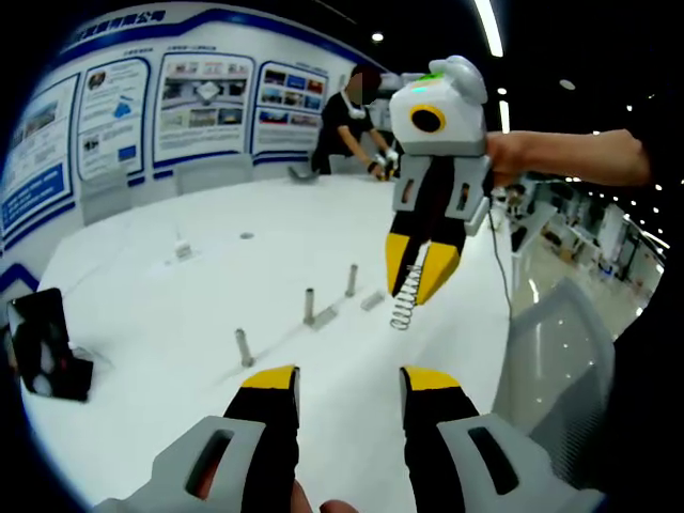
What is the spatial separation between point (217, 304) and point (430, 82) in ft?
1.25

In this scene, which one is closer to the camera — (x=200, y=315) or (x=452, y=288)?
(x=200, y=315)

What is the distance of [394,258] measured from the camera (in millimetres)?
169

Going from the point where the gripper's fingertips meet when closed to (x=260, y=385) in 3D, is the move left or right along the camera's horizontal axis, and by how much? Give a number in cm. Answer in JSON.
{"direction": "left", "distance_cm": 4.0}

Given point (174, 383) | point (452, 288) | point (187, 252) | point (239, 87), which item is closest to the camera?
point (174, 383)

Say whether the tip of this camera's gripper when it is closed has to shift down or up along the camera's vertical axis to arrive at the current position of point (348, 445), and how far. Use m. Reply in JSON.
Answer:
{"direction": "down", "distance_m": 0.123}

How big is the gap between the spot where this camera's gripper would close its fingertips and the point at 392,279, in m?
0.08

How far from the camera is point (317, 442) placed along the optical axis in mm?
169

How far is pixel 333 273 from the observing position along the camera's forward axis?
43.7cm

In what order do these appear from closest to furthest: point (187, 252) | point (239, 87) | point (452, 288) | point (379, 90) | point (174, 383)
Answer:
point (174, 383), point (187, 252), point (452, 288), point (239, 87), point (379, 90)

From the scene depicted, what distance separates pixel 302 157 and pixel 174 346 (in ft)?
8.88

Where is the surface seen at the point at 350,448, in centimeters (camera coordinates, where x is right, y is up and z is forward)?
(0.4, -18.3, 16.7)

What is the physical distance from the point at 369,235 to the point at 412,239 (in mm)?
459

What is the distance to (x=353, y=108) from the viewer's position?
50.00 inches

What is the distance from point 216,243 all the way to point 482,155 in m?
0.53

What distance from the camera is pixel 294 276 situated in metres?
0.41

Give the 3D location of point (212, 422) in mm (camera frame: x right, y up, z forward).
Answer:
(-45, -55, 53)

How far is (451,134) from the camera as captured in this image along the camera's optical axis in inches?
5.37

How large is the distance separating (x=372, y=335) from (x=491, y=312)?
0.872 feet

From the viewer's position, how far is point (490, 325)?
1.152 ft

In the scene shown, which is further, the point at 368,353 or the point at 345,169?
the point at 345,169

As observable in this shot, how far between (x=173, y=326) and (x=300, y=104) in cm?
264.1

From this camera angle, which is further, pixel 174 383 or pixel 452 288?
pixel 452 288

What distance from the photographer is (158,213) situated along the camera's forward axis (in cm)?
58.9

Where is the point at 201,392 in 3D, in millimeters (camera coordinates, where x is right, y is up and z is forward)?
(-161, -147, 185)

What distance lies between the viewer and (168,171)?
4.583 feet

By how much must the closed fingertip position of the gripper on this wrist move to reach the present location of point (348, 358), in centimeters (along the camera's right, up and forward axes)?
(0.1, -6.5, 15.6)
